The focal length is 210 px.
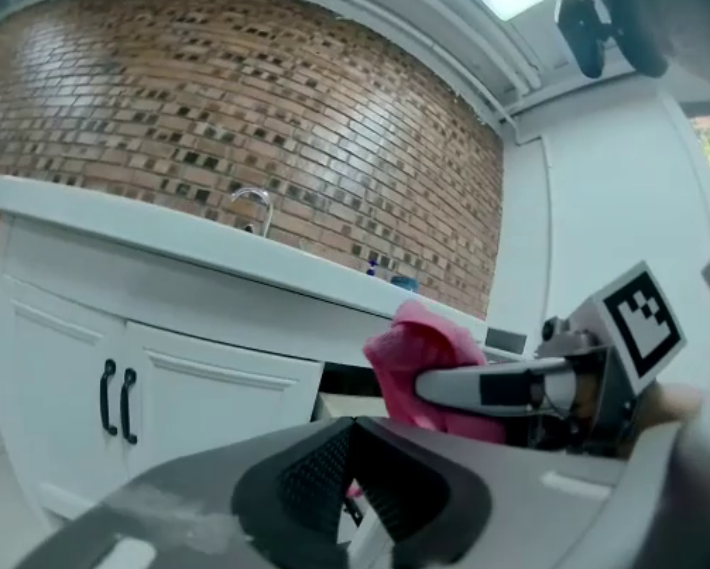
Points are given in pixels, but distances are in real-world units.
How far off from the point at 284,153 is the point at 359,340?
2.521ft

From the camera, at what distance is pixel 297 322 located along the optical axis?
0.968 ft

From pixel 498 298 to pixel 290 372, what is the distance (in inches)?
54.27

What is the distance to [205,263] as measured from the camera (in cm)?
21.8

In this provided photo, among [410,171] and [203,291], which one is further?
[410,171]

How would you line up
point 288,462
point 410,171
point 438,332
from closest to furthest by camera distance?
1. point 288,462
2. point 438,332
3. point 410,171

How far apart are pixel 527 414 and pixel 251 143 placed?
97.5 centimetres

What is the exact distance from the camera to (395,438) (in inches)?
2.96

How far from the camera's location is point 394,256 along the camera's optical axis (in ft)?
3.094

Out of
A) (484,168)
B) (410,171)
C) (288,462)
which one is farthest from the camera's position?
(484,168)

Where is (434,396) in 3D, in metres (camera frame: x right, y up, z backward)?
(0.057, -0.077, -0.133)

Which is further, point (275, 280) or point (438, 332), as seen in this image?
point (275, 280)

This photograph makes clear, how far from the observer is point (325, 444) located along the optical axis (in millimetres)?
70

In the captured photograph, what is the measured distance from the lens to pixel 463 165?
3.851 feet

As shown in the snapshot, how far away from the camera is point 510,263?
1.217m

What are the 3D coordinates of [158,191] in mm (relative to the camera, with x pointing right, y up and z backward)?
(-658, 338, -542)

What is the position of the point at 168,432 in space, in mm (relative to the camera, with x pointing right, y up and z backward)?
(-274, -211, -202)

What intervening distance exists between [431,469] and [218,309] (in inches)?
11.24

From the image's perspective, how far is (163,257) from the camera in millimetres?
215

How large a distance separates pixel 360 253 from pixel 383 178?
0.371m

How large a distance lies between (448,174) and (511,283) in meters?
0.757

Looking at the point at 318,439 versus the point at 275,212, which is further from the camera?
the point at 275,212

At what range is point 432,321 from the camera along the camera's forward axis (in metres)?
0.138
